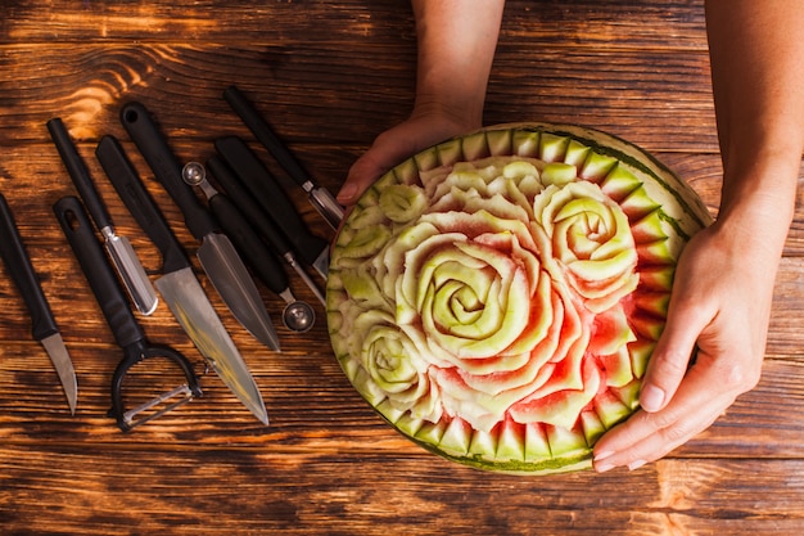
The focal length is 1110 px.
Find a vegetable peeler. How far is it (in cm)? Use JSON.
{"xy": [120, 321], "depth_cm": 87.8}
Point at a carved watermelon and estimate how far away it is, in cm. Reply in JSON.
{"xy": [510, 291], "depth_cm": 65.1}
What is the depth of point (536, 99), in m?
0.892
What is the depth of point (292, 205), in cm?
88.4
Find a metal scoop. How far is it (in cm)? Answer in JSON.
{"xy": [252, 248], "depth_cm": 87.0}
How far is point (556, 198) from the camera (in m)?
0.665
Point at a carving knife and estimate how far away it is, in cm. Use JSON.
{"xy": [180, 282], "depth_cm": 87.9}
